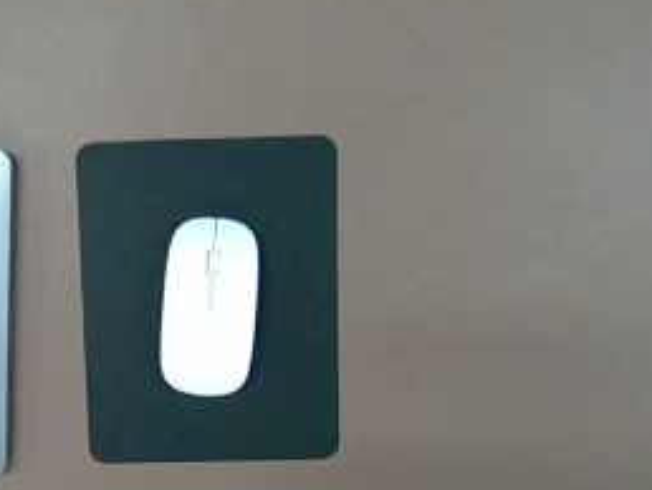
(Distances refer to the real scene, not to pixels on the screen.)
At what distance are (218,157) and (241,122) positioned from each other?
26 mm

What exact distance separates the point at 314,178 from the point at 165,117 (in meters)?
0.10

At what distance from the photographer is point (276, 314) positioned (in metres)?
0.63

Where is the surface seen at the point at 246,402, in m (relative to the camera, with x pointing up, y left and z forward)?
(-0.103, 0.053, 0.634)

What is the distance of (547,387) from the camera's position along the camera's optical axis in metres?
0.66

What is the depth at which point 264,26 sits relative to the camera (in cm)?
62.3

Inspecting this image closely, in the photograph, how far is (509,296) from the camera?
0.65m

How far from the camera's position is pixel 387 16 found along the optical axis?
631mm

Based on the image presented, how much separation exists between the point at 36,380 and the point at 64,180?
0.429 feet

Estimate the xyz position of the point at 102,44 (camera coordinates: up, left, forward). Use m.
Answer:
(0.125, 0.140, 0.612)

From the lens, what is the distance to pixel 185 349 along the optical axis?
1.996 feet

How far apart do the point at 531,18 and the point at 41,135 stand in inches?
12.31

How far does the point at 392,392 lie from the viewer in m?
0.65

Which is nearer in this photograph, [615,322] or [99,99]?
[99,99]

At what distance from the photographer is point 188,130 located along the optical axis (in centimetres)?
62.1

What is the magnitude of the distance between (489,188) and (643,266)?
112mm

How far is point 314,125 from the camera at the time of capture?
2.066 ft

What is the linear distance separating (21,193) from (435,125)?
0.27 m

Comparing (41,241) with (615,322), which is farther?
(615,322)

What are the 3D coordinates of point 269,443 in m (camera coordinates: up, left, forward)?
(-0.131, 0.038, 0.637)
